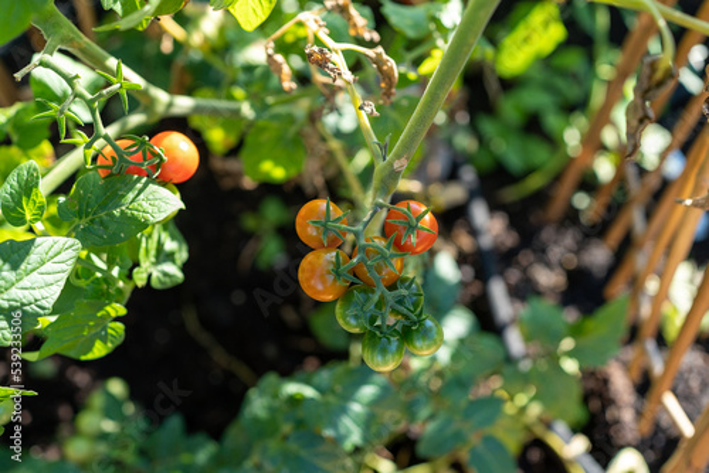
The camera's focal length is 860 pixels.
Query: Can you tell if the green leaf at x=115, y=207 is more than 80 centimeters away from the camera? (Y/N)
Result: N
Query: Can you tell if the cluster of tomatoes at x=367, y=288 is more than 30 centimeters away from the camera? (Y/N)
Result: Y
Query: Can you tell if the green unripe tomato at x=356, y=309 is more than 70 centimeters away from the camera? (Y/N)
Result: N
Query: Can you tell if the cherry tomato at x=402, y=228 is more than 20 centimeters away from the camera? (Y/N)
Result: Y
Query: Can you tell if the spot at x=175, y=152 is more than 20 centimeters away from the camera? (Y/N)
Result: Y
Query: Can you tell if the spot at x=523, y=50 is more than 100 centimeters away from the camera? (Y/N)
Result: N
